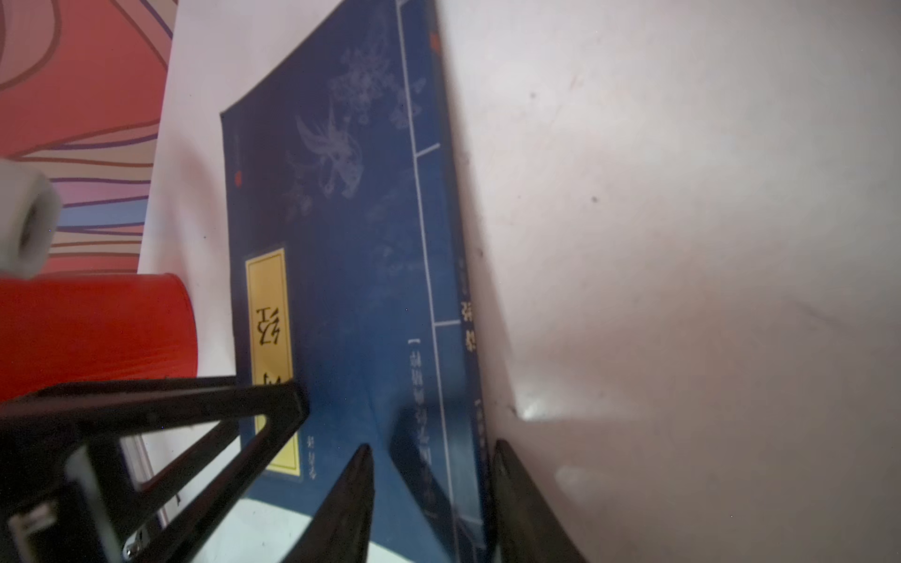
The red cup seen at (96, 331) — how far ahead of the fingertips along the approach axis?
93 mm.
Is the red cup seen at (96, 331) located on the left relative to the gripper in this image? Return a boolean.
True
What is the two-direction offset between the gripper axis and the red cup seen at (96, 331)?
Left 207 mm; down 23 mm.
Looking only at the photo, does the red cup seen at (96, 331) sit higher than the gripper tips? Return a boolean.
True.
